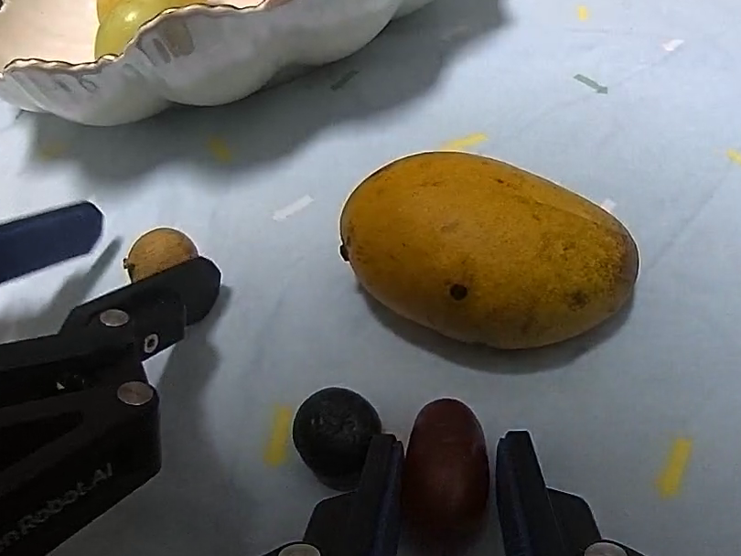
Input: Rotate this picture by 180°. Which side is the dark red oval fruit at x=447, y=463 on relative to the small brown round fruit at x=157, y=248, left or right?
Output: left
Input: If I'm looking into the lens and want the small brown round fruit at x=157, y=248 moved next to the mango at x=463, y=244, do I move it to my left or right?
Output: left
